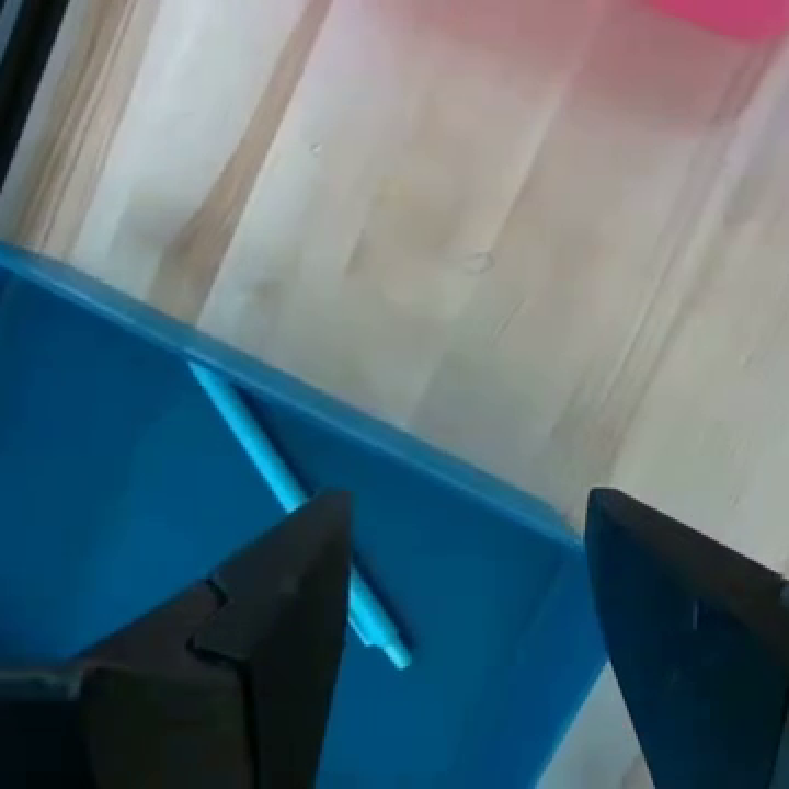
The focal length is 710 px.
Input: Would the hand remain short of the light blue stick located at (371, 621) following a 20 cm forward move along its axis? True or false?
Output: False.
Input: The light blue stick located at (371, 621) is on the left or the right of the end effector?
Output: Left.
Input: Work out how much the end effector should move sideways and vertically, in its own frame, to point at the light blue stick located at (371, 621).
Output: Left by 2.6 cm and down by 10.3 cm.
